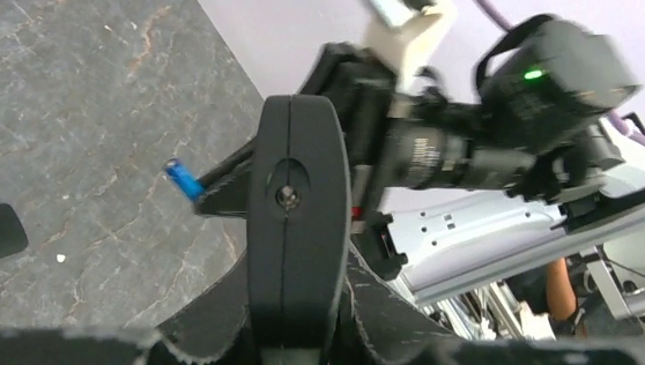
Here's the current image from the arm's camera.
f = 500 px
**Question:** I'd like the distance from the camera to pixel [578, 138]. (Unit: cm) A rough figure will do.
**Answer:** 33 centimetres

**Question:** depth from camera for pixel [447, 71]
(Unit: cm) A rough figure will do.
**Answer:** 76 centimetres

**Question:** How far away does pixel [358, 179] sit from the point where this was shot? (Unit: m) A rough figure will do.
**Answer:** 0.28 metres

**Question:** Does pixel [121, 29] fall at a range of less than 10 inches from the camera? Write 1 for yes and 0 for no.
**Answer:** 0

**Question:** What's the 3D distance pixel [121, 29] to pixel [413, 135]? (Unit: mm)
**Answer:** 430 millimetres

